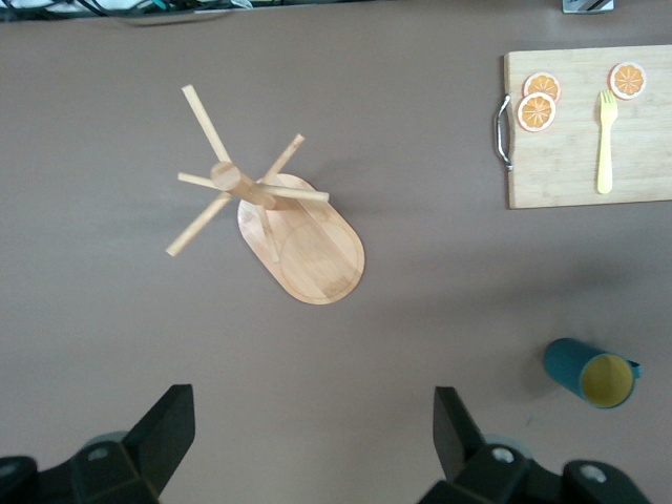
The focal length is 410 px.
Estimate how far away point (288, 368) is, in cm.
63.9
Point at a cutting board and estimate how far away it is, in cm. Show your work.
Location: (641, 167)
Endpoints: (587, 49), (593, 204)
Apparent size = sqrt((593 - 587)^2 + (204 - 49)^2) = 155 px
Real size ≈ 23.9 cm
Distance from the camera = focal length * real size / apparent size = 410 * 23.9 / 155 = 63.2 cm
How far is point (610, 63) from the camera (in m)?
0.624
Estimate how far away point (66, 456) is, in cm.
62.6
